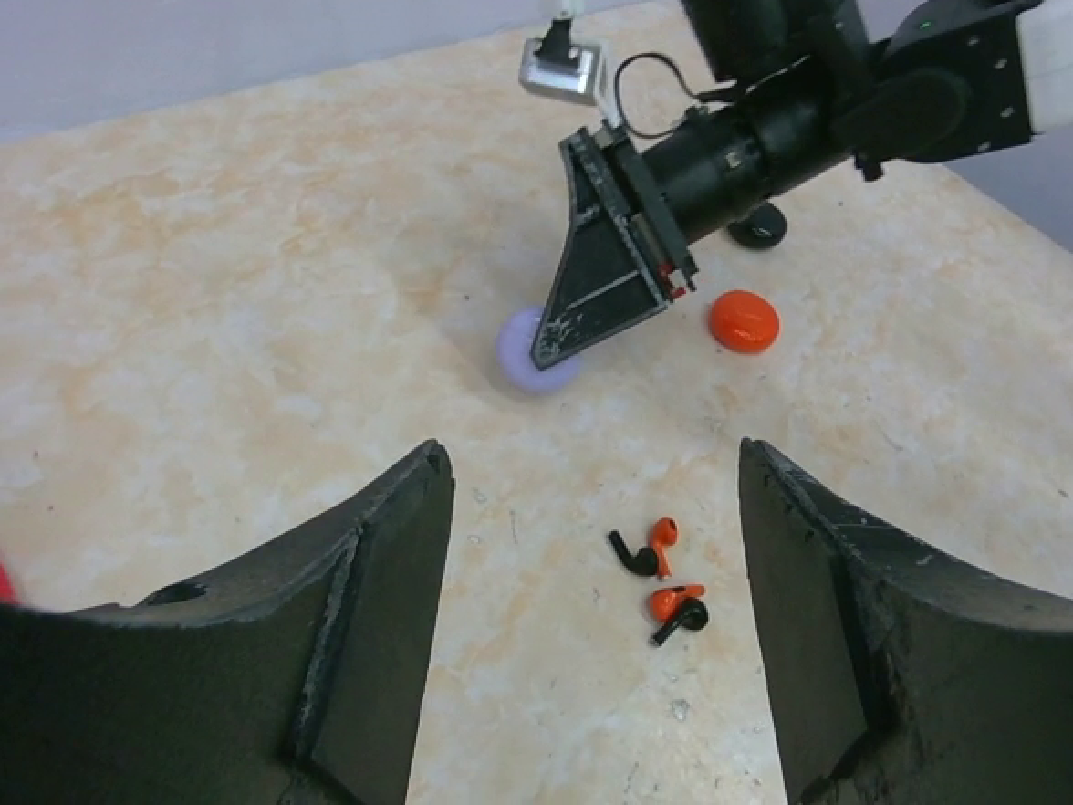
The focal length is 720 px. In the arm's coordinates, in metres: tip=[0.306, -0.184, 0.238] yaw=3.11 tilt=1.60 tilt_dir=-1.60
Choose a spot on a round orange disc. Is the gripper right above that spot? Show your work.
Round orange disc: at (743, 322)
Spot straight below the gripper: (513, 740)
Offset right in the image ≈ 0.132 m
Offset up in the image ≈ 0.259 m
Image right, in the arm's axes = (cos(yaw), sin(yaw)) = (cos(3.11), sin(3.11)) = (-1.000, 0.032)
Image up, in the arm's axes = (-sin(yaw), cos(yaw)) = (-0.032, -1.000)
Move = offset right × image right + offset up × image up = 0.132 × (-1.000, 0.032) + 0.259 × (-0.032, -1.000) = (-0.140, -0.255) m
Goal = tip + move = (0.306, -0.184) + (-0.140, -0.255) = (0.166, -0.439) m
Length of the move = √((-0.140)² + (-0.255)²) = 0.291 m
Lined up (within 0.02 m)? 0.291 ≥ 0.02, so no
